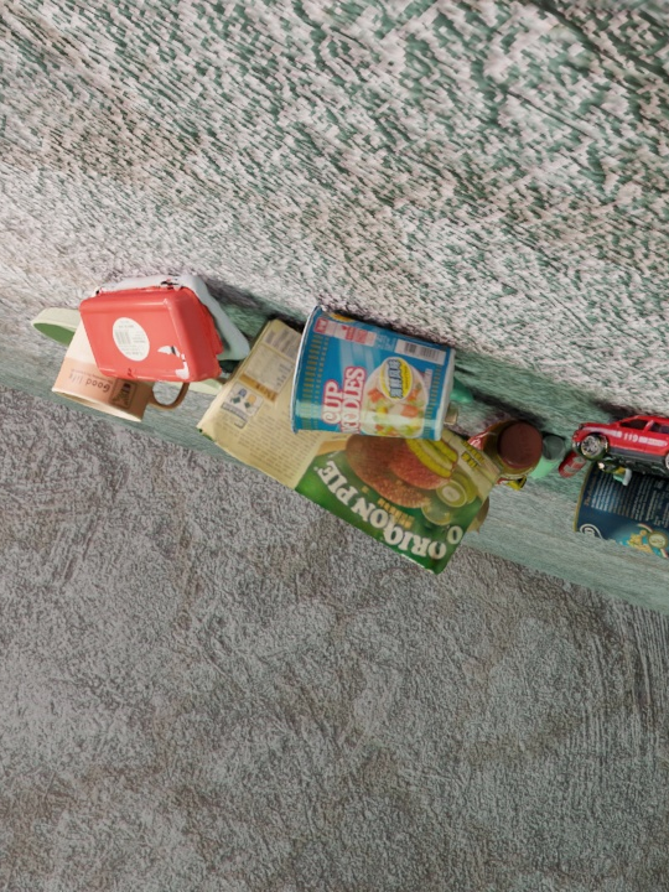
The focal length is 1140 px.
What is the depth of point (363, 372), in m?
0.80
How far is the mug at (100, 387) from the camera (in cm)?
107.8
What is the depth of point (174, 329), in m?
0.92
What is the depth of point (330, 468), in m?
0.94
